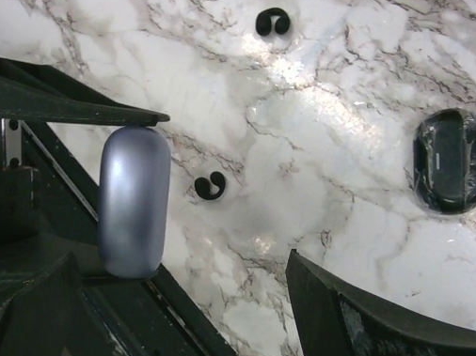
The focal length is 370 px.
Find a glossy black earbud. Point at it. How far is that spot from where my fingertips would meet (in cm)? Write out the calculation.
Where the fingertips would meet: pixel (181, 263), depth ≈ 14.9 cm
Glossy black earbud: pixel (263, 19), depth ≈ 28.7 cm
Ahead = object depth - fingertip depth = 28.7 - 14.9 = 13.8 cm
Right of the fingertips ≈ 5.9 cm
Down from the fingertips ≈ -17.2 cm
Total distance = √(ahead² + right² + down²) = √(13.8² + 5.9² + (-17.2)²) = 22.8 cm
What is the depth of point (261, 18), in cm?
28.7
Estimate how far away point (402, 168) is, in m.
0.257
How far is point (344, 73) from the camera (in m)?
0.272
